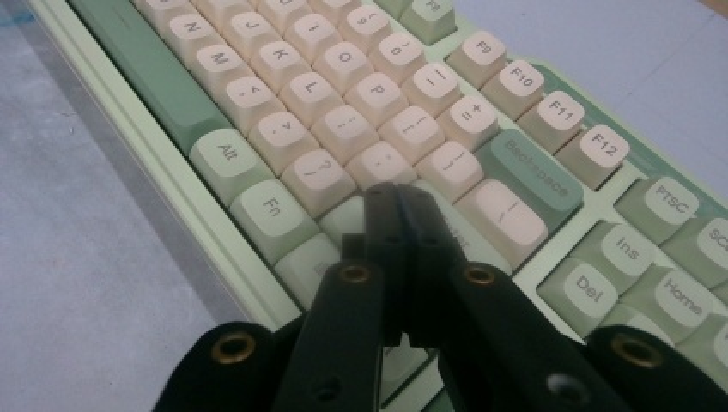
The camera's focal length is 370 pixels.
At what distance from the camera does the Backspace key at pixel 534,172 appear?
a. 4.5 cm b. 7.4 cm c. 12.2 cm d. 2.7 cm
c.
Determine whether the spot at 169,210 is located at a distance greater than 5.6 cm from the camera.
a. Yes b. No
a.
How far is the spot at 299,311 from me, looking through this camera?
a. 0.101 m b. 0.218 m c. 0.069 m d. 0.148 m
a.
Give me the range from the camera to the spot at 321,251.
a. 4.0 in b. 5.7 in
a.
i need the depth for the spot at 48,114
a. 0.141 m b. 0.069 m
a.
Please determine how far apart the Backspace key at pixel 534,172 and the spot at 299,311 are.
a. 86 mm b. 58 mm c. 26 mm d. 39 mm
a.
